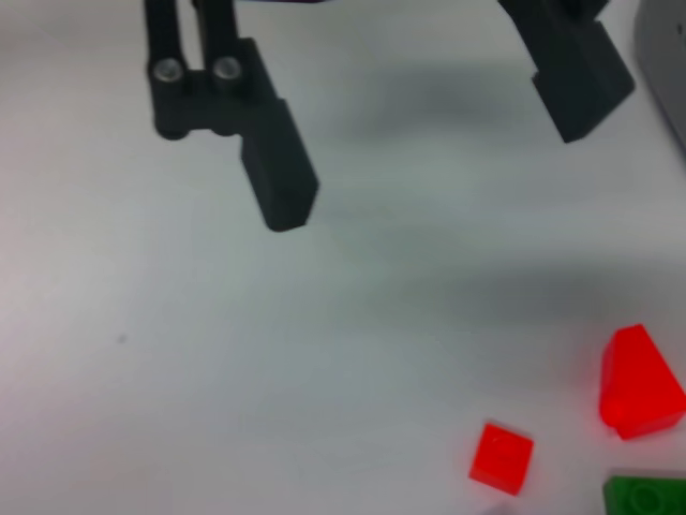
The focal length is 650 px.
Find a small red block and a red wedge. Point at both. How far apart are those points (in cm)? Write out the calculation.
Small red block: at (501, 459), depth ≈ 19.5 cm
Red wedge: at (641, 384), depth ≈ 20.2 cm
Difference in the image plane ≈ 4.9 cm
Depth difference = 20.2 − 19.5 = 0.7 cm
Total distance = √(difference in the image plane² + depth difference²) = √(4.9² + 0.7²) = 4.9 cm
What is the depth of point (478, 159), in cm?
28.3
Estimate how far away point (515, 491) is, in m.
0.194
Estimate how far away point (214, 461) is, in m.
0.206
